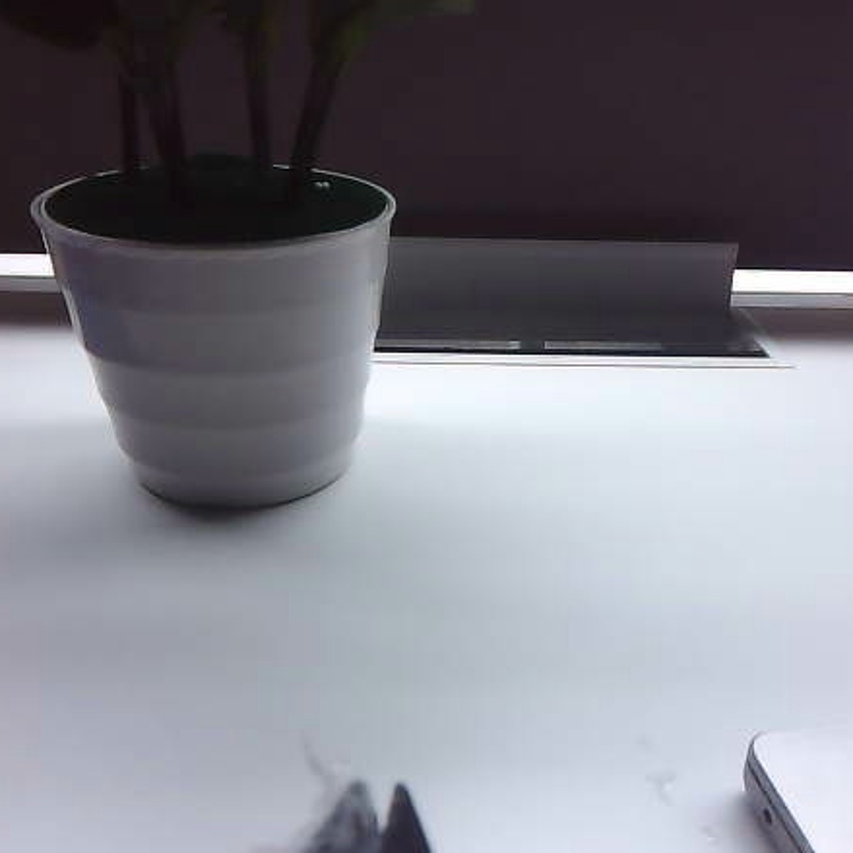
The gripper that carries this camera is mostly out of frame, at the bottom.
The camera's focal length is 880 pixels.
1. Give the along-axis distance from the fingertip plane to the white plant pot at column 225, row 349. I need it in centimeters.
Close to 28.7 cm.
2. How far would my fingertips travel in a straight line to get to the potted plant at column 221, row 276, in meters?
I'd put it at 0.296 m.
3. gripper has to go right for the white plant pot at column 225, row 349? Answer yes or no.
no
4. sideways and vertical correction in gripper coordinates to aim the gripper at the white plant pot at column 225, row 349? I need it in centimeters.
Move the gripper 9.4 cm left and 5.9 cm down.
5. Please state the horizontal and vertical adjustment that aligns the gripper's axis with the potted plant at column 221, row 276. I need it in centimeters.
To center the potted plant at column 221, row 276 on the tool axis, the gripper moves 8.9 cm left and 2.5 cm down.
